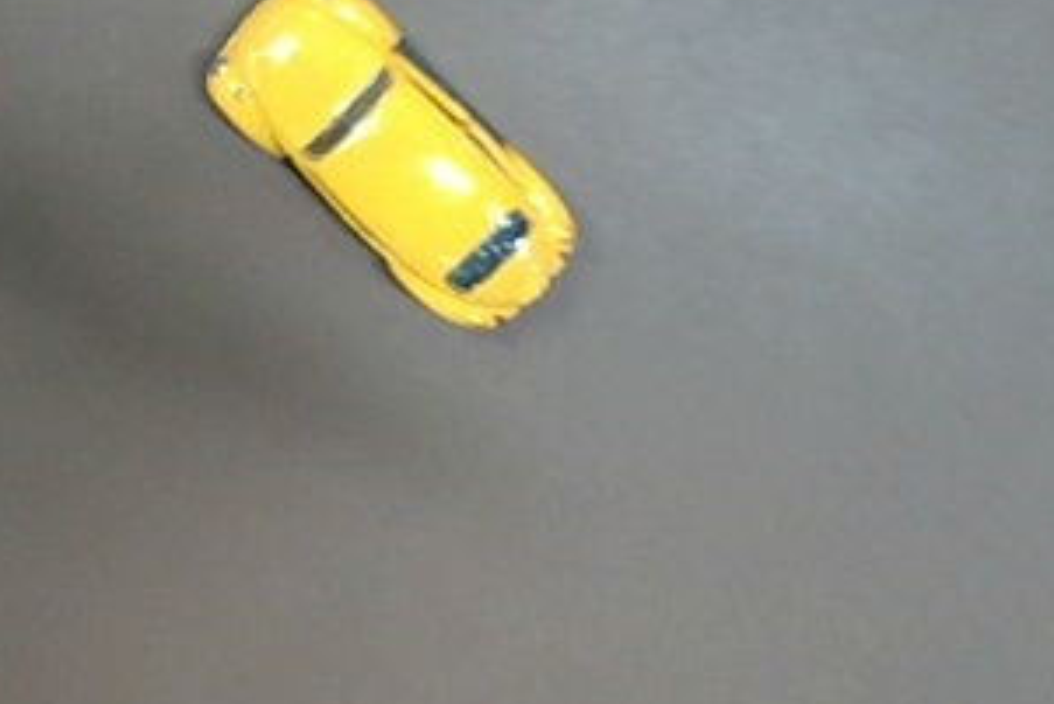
Query: What does the car at pixel 320,75 measure across in inches? Just the number.
Result: 1.6
Query: Please report the distance between the lens and the car at pixel 320,75. I need it in inches. Just the number.
Result: 12.9
Query: How big is the car at pixel 320,75 along its longest side in inches? Just the number.
Result: 4.0
